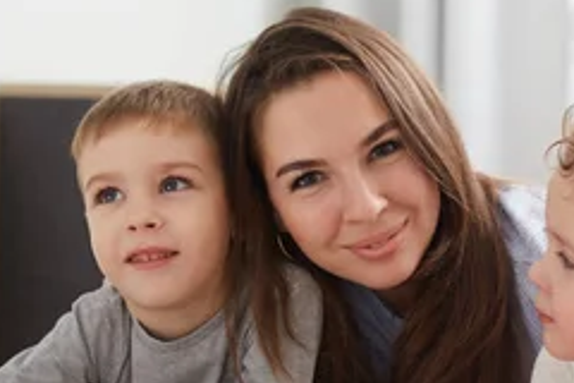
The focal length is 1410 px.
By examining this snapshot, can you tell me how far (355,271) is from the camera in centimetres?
145

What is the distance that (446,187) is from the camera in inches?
56.9

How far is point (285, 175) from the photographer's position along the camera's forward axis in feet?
4.69

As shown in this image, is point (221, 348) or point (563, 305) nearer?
point (563, 305)

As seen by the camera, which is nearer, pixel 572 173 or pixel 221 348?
pixel 572 173

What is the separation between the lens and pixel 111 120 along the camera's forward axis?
146 centimetres

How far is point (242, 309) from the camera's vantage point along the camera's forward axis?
4.85ft

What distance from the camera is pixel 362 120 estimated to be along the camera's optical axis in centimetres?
140

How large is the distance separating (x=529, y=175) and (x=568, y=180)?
6.09 feet

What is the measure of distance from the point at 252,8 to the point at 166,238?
1.84m

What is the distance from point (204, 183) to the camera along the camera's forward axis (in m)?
1.45

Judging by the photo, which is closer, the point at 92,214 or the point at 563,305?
the point at 563,305

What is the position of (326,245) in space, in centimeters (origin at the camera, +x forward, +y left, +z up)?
(143, -4, -5)

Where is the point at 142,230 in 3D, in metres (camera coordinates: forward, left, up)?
(1.42, 0.14, -0.04)

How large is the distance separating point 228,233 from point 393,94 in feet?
0.74

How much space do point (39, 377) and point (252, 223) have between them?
10.8 inches

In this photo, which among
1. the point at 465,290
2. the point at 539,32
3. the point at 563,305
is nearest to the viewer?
the point at 563,305

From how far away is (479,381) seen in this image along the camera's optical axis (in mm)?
1431

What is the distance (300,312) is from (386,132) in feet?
0.69

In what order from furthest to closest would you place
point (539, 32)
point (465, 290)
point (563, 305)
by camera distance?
point (539, 32) > point (465, 290) > point (563, 305)

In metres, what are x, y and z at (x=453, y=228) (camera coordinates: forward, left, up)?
(1.47, -0.17, -0.04)

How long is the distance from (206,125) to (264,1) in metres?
1.79

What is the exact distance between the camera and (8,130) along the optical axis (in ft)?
8.21
